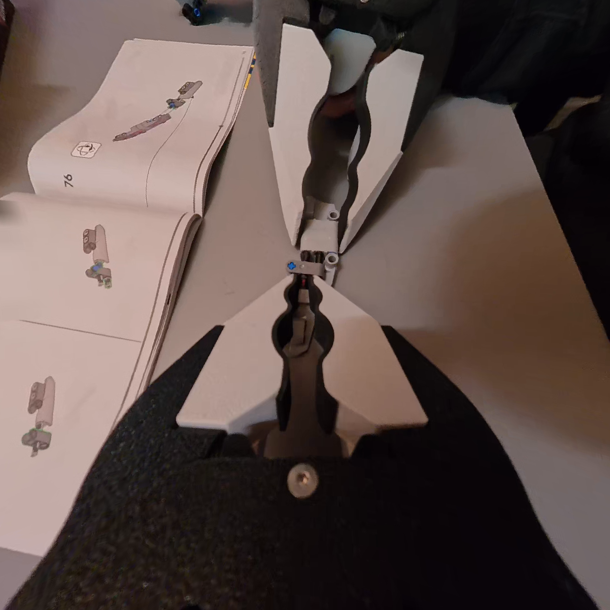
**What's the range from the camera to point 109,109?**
~22 centimeters

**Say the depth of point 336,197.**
~19 centimeters

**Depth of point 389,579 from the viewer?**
~4 centimeters

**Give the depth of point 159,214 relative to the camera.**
~17 centimeters

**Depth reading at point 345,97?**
~17 centimeters

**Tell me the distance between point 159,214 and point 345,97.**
~15 centimeters

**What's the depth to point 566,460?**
~13 centimeters

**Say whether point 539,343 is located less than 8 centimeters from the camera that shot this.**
no

